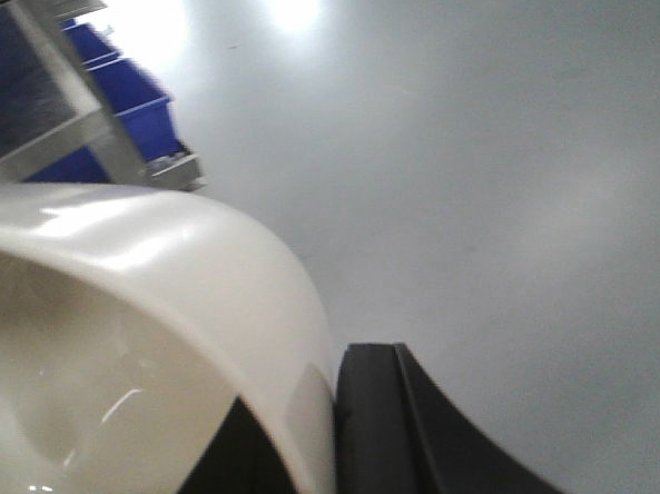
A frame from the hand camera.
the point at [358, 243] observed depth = 1.436m
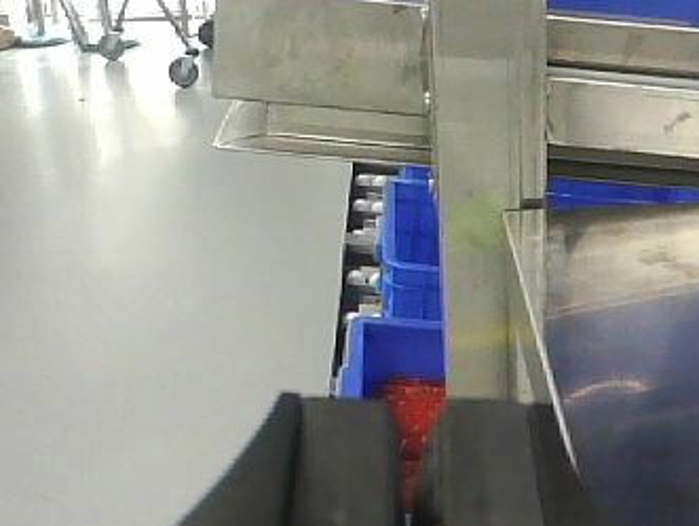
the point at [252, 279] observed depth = 2.277m
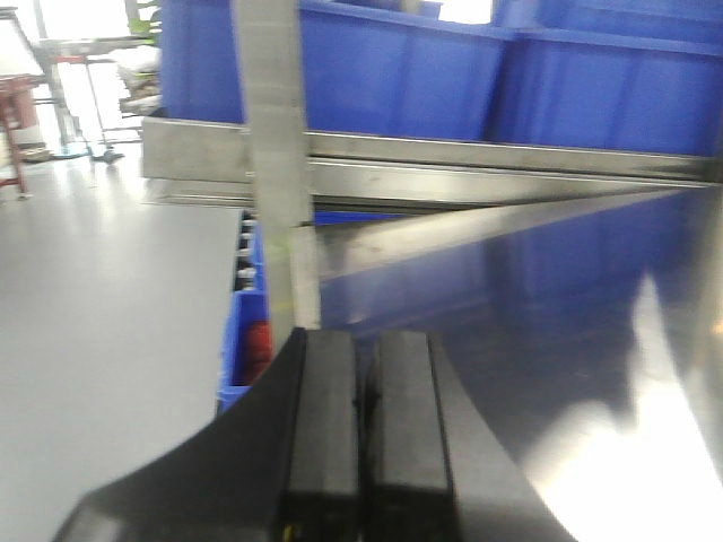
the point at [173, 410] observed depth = 1.487m
